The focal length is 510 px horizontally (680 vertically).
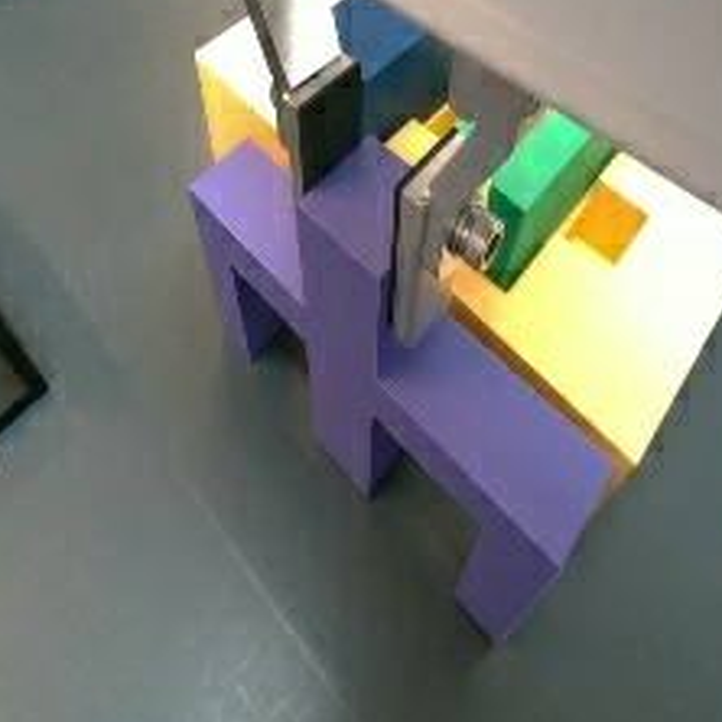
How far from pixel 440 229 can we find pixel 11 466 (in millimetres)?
198

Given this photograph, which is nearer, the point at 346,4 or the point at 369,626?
the point at 369,626

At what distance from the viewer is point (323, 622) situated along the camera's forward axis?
0.617 ft

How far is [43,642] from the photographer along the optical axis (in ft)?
0.59

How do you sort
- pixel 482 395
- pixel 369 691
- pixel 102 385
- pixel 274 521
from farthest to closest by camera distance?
1. pixel 102 385
2. pixel 274 521
3. pixel 369 691
4. pixel 482 395

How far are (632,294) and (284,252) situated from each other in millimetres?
127

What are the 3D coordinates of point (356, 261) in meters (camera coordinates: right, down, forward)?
(-0.001, -0.020, 0.136)

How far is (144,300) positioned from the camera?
0.25m

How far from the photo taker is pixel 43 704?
0.564 ft

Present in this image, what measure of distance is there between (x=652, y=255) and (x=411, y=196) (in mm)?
127

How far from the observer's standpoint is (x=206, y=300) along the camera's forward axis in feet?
0.81

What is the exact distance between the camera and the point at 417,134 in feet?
0.72

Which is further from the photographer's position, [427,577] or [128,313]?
[128,313]

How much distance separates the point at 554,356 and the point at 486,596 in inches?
2.66

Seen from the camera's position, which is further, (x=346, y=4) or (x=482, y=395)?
(x=346, y=4)

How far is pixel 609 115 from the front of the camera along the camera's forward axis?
67mm

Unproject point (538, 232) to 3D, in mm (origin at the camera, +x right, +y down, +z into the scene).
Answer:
(65, -36, 190)

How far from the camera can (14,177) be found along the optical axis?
0.28 meters

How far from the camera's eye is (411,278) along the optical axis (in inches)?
5.08

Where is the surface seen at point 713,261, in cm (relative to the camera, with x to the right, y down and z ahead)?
(13.3, -2.8, 19.5)

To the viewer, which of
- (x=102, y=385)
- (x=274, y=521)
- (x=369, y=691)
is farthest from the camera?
(x=102, y=385)

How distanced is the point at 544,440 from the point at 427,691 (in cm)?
8.2

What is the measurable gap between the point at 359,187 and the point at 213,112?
144 mm
